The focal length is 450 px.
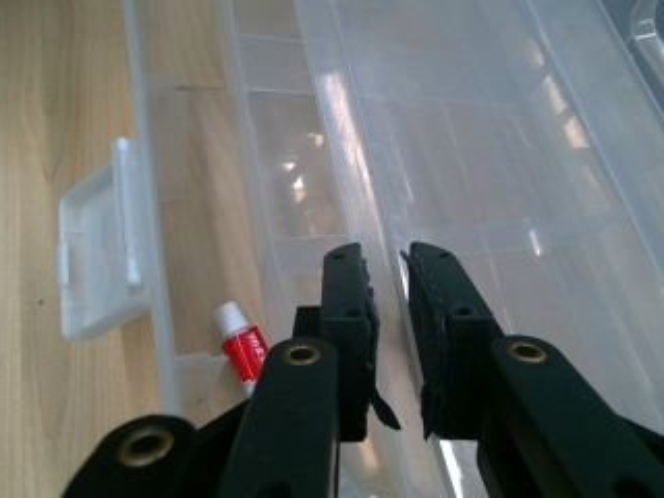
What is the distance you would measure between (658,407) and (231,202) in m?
0.256

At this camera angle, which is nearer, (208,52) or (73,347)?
(73,347)

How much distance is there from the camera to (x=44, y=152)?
271mm

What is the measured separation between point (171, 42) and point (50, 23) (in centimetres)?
7.6

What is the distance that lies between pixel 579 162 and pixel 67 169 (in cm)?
29.4

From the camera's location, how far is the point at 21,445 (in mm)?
208

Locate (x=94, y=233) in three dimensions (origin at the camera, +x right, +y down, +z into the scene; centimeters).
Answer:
(-10.4, -0.7, 20.0)

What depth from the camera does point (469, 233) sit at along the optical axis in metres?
0.216

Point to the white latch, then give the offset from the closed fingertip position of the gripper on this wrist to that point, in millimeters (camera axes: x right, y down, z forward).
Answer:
(100, 254), offset (-111, -4, 82)

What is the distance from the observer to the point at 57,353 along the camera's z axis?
228 millimetres

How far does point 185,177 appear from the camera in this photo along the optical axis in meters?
0.292

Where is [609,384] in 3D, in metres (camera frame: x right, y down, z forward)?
(0.128, 0.063, 0.203)

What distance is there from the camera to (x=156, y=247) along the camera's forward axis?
16.1 centimetres

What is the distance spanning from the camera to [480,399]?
7.6cm

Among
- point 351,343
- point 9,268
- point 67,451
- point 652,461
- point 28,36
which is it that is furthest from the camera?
point 28,36

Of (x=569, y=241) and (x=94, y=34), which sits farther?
(x=94, y=34)

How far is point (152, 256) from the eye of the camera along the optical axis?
0.161 meters

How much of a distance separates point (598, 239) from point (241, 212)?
0.208 metres
